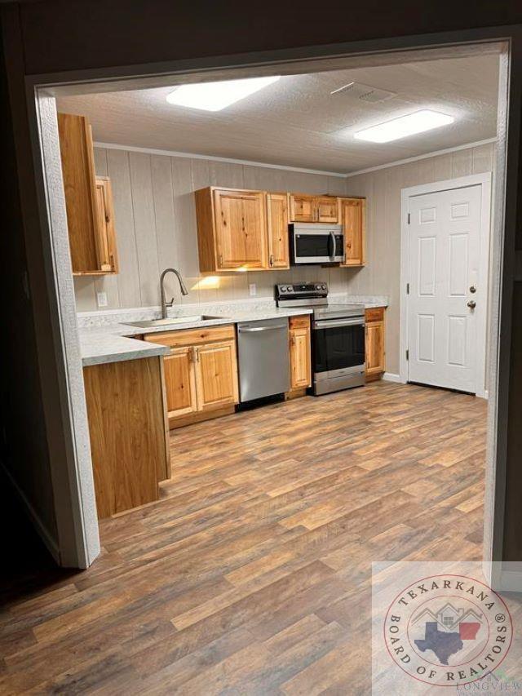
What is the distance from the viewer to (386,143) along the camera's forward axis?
14.1 ft

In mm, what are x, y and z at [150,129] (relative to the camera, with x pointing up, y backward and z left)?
(1695, -3604, 857)

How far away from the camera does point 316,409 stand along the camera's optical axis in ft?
14.5

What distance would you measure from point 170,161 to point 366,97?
198cm

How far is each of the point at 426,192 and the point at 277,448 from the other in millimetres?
3166

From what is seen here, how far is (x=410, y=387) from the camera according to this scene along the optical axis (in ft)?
16.8

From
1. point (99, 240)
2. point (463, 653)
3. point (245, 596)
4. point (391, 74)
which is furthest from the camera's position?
point (391, 74)

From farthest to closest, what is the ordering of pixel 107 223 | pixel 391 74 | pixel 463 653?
pixel 107 223 > pixel 391 74 > pixel 463 653

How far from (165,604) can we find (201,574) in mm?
215

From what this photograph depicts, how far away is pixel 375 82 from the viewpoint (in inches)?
115

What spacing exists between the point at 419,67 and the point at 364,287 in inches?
123

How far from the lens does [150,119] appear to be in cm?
336

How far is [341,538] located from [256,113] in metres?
2.84

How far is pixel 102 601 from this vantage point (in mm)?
1875

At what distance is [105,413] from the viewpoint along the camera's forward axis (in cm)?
246

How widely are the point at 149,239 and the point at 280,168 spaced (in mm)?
1742

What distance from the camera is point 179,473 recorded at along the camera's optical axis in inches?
121

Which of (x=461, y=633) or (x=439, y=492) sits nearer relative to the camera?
(x=461, y=633)

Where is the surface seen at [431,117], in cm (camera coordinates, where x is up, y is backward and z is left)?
(180, -363, -133)

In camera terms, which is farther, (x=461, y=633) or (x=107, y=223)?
(x=107, y=223)

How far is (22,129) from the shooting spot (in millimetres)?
1827

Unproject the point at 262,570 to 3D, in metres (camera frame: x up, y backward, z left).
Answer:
(-0.97, -2.03, -0.01)

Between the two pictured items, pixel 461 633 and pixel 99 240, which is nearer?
pixel 461 633
